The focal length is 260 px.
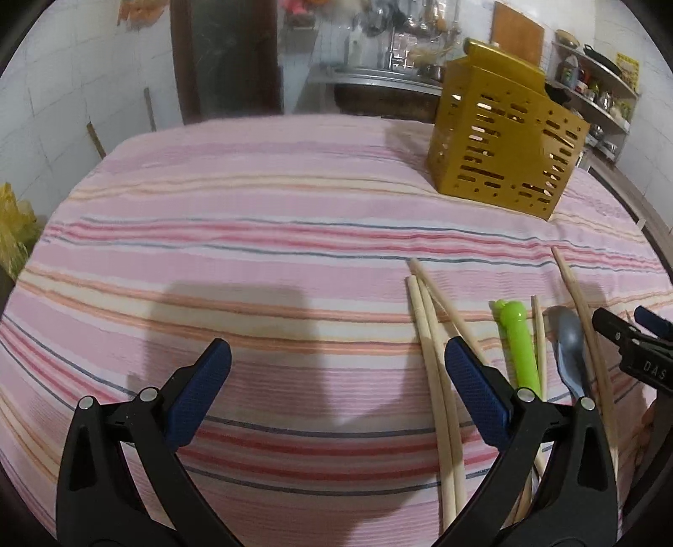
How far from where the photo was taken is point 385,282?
0.154 m

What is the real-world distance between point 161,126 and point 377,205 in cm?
177.3

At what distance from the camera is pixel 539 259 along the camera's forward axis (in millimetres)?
173

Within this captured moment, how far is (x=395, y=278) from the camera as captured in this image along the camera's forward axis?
156mm

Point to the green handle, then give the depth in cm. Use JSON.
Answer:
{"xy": [517, 341], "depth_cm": 12.1}

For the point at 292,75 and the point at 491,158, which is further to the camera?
the point at 292,75

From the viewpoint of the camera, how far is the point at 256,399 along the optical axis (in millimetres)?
105

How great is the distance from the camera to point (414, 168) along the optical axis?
25.4 cm

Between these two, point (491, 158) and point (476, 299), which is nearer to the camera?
point (476, 299)

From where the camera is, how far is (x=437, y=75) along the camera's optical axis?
1020 millimetres

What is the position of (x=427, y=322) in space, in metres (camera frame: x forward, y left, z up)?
(0.137, -0.051, -0.030)

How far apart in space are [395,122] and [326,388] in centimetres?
36.9

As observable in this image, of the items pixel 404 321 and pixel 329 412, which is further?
pixel 404 321

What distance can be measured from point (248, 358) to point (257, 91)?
5.089 ft

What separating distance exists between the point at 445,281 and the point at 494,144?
0.141 m

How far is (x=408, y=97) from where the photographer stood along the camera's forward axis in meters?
0.836

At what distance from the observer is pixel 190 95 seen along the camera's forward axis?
1120 millimetres

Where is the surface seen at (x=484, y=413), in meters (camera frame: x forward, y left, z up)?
(0.066, -0.049, -0.048)
